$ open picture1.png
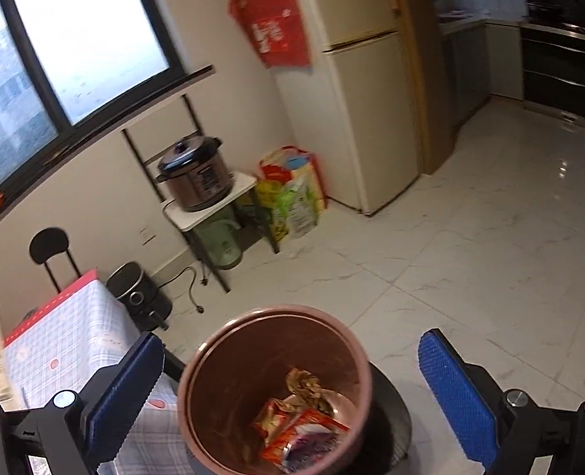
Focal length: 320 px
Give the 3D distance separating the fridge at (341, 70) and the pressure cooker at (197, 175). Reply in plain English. From the fridge at (341, 70) to the pressure cooker at (197, 175) it is 71.5 centimeters.
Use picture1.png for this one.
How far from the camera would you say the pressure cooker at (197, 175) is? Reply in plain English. The depth at the pressure cooker at (197, 175) is 119.5 centimeters.
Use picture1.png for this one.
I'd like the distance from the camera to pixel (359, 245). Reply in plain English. Pixel (359, 245) has a depth from the camera of 150.5 centimeters.
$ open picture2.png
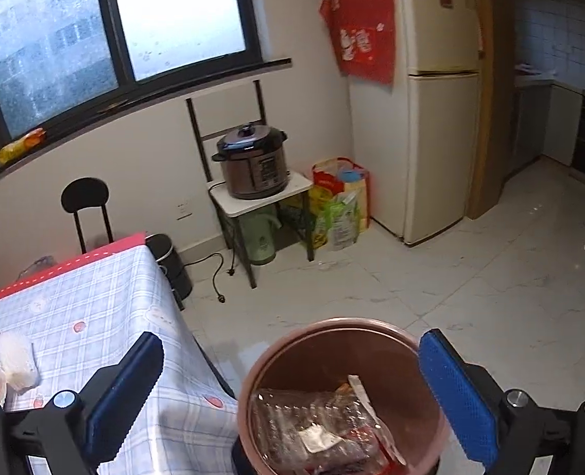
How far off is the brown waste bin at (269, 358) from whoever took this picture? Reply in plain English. The distance between the lens and the brown waste bin at (269, 358) is 39.9 centimeters.
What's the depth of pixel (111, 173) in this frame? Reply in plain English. Pixel (111, 173) has a depth from the camera of 127.6 centimeters.
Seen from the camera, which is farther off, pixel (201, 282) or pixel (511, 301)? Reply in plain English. Of pixel (201, 282) and pixel (511, 301), the camera is farther from pixel (201, 282).
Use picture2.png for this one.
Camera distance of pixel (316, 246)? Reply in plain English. Pixel (316, 246) lies at roughly 165.4 centimeters from the camera.
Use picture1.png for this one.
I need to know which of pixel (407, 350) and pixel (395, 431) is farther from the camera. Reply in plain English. Given pixel (407, 350) and pixel (395, 431), the farther one from the lens is pixel (407, 350).
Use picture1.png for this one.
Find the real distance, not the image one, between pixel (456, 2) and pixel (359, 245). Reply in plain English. The vector from pixel (456, 2) to pixel (359, 245) has a length of 288.0 centimeters.
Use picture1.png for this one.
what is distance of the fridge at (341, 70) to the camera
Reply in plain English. Seen from the camera, the fridge at (341, 70) lies at a depth of 114.5 centimeters.
